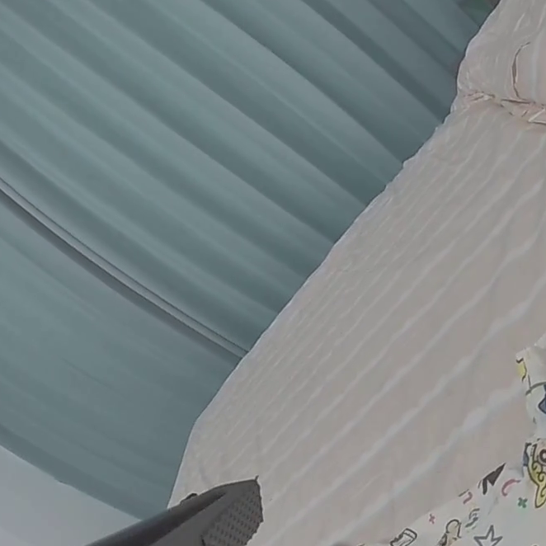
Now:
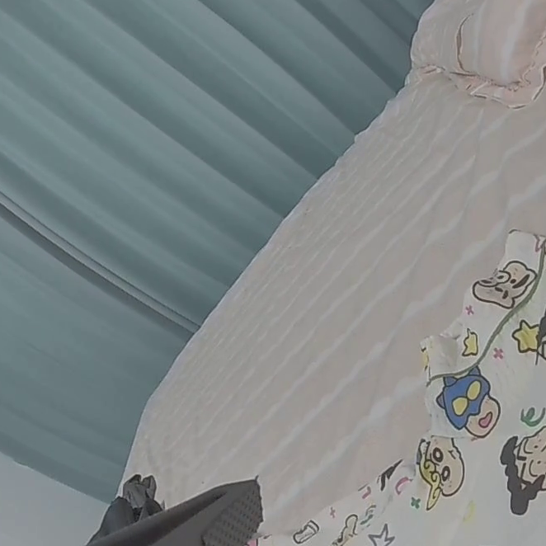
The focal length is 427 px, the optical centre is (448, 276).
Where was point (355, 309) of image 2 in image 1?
[432, 327]
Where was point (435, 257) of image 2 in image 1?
[514, 276]
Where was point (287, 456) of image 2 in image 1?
[371, 469]
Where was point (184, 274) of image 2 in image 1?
[231, 299]
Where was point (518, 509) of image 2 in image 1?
out of view
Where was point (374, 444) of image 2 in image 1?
[470, 451]
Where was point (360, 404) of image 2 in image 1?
[449, 416]
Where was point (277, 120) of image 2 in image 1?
[324, 147]
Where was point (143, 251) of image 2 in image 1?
[192, 275]
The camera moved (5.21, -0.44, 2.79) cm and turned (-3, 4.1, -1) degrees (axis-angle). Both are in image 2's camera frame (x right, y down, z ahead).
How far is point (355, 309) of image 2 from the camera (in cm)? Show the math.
In image 1: (432, 327)
Lens distortion: small
Without the rotation = (432, 327) rotated by (3, -4.1, 1) degrees = (401, 304)
Disparity in x = 401 - 355 = 46 px
Pixels from centre = 401 - 448 = -47 px
Depth = (focal length * move right - pixels from centre * move ahead) / disparity = (427 * 5.21 - (-47) * 2.79) / 46 = (2224.67 - (-131.13)) / 46 = 2355.8 / 46 = 51.2 cm
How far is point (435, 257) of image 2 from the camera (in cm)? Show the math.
In image 1: (514, 276)
Lens distortion: small
Without the rotation = (514, 276) rotated by (3, -4.1, 1) degrees = (483, 255)
Disparity in x = 483 - 435 = 48 px
Pixels from centre = 483 - 448 = 35 px
Depth = (focal length * move right - pixels from centre * move ahead) / disparity = (427 * 5.21 - 35 * 2.79) / 48 = (2224.67 - 97.65) / 48 = 2127.02 / 48 = 44.3 cm
